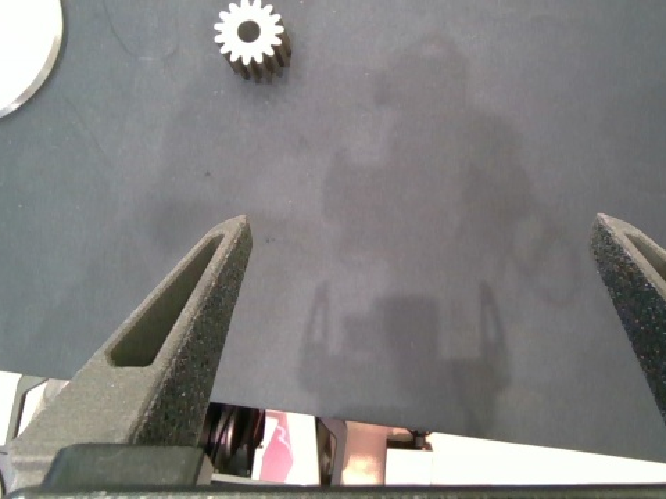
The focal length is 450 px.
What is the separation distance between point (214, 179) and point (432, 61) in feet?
0.534

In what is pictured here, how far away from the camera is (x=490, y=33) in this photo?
0.952 ft

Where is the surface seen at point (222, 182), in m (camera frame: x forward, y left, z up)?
(0.302, 0.071, 0.044)

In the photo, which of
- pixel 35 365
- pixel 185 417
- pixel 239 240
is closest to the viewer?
pixel 185 417

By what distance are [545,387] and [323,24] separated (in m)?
0.277

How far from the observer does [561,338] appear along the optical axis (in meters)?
0.271

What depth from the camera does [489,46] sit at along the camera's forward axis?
11.40 inches

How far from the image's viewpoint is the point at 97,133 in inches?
12.33

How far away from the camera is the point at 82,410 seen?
0.073 meters

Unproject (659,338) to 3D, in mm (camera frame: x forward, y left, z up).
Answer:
(87, -68, -19)

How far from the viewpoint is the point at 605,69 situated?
0.280 m

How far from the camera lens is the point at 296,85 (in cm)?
30.1

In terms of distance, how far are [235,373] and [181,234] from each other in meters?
0.096

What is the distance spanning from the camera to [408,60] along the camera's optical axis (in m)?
0.295

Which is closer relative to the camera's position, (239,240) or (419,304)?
(239,240)

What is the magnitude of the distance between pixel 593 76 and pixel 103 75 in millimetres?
326

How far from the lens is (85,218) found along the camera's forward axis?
0.310m

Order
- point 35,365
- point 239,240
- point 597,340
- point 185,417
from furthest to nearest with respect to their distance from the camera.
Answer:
point 35,365 > point 597,340 > point 239,240 > point 185,417

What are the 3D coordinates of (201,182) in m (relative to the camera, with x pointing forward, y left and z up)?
(0.303, 0.084, 0.044)

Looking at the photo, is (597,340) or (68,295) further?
(68,295)

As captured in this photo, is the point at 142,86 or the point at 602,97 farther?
the point at 142,86

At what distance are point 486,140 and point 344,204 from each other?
0.101 m

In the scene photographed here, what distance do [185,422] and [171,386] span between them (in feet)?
0.036
